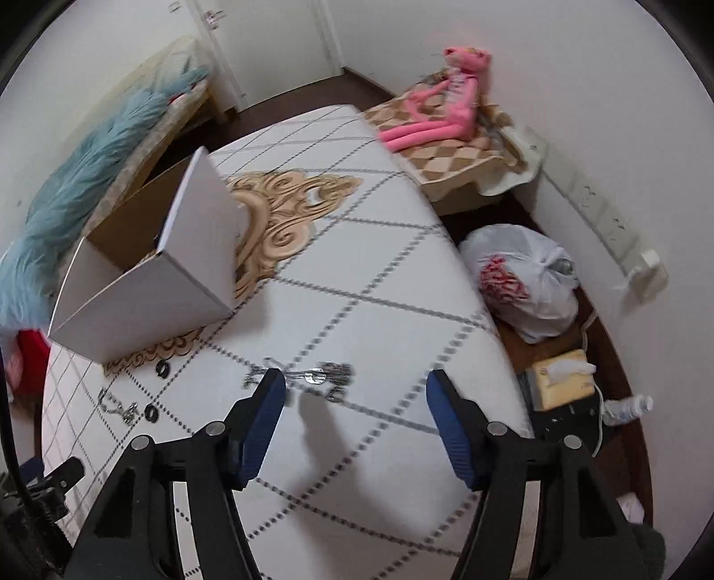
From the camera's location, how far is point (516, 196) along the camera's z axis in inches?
24.02

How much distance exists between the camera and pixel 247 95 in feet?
5.50

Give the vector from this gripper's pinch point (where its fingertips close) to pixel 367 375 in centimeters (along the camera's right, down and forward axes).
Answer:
(0.5, -0.1, 0.3)

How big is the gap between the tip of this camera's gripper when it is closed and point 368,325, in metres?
0.03

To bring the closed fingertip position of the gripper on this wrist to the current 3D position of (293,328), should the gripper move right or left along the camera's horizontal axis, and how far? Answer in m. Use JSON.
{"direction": "left", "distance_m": 0.036}

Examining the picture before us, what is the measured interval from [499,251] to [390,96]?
3.930 ft

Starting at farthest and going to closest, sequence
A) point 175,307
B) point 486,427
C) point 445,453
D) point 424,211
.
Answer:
point 424,211
point 175,307
point 445,453
point 486,427

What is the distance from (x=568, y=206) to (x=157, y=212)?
2.261 feet

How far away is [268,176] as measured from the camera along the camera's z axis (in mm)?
241

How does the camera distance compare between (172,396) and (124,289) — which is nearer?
(124,289)

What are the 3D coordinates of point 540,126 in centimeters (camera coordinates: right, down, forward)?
(39.6, -37.9, 39.4)

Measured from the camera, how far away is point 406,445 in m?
0.11

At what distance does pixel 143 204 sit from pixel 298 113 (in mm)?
1659

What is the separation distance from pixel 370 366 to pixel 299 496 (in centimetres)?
7.7

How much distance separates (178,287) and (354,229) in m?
0.12

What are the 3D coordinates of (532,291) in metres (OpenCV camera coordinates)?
(0.305, -0.020, 0.402)

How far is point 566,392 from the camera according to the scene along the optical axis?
1.257ft

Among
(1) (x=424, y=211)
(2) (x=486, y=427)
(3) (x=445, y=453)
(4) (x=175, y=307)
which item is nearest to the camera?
(2) (x=486, y=427)

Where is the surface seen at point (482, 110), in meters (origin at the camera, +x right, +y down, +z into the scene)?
(0.326, -0.492, 0.520)

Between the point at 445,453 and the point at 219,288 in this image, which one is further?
the point at 219,288

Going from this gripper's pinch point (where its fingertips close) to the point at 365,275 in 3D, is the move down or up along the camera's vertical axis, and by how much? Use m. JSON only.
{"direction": "up", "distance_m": 0.053}

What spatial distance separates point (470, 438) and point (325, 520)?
0.09m

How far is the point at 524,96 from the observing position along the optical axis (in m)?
0.39

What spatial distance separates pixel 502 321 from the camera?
0.55 m

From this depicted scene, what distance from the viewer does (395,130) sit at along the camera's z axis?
60.3 centimetres

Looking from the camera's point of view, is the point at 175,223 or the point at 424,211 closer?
the point at 175,223

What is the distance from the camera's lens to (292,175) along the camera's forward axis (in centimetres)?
23.2
